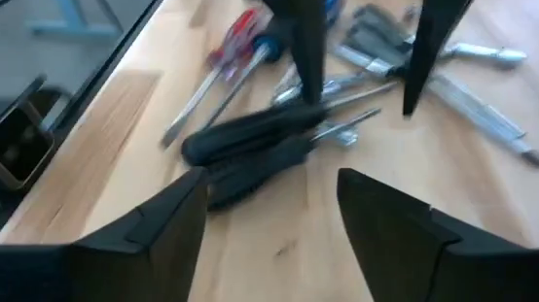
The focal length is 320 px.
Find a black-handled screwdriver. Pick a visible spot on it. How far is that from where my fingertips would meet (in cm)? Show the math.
Where the fingertips would meet: at (275, 181), depth: about 10.9 cm
Black-handled screwdriver: at (251, 133), depth: about 21.5 cm
Forward = object depth - fingertip depth = 21.5 - 10.9 = 10.6 cm
Right of the fingertips: about -0.6 cm
Down from the fingertips: about -1.5 cm
Total distance = sqrt(forward^2 + right^2 + down^2) = sqrt(10.6^2 + (-0.6)^2 + (-1.5)^2) = 10.7 cm
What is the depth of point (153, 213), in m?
0.070
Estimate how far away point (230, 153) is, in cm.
20.6
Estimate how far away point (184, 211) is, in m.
0.076
